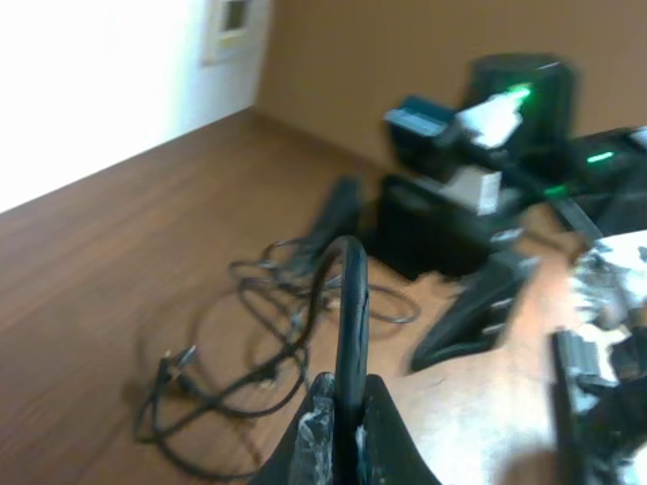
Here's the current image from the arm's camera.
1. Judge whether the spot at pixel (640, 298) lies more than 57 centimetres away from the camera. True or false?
False.
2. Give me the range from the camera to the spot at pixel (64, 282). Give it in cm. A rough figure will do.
50 centimetres.
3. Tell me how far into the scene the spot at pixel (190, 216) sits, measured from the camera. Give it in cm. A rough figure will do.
66 centimetres.
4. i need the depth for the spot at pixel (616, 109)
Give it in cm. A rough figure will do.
78 centimetres.
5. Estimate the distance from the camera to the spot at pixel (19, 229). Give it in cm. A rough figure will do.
54 centimetres.
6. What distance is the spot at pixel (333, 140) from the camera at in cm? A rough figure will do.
104 centimetres.
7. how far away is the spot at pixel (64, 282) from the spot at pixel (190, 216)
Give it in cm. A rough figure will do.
20 centimetres.
